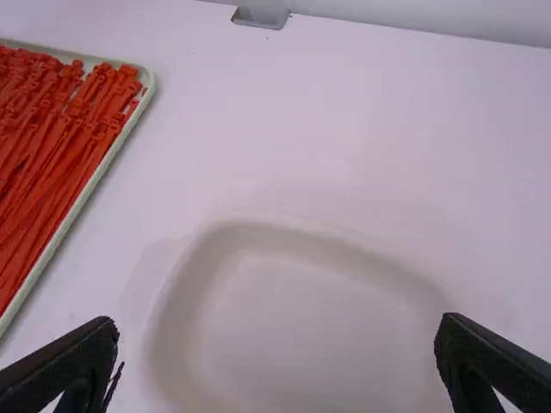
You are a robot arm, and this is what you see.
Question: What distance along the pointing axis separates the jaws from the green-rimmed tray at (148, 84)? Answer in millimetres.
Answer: 301

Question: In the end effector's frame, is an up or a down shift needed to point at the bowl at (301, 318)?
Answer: down

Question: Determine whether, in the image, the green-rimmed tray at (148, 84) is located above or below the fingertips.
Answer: Above.

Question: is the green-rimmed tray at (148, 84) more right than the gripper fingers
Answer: No.

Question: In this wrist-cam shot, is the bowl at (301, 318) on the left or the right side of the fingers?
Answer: right

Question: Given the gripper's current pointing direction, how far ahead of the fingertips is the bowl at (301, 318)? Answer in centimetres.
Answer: 11

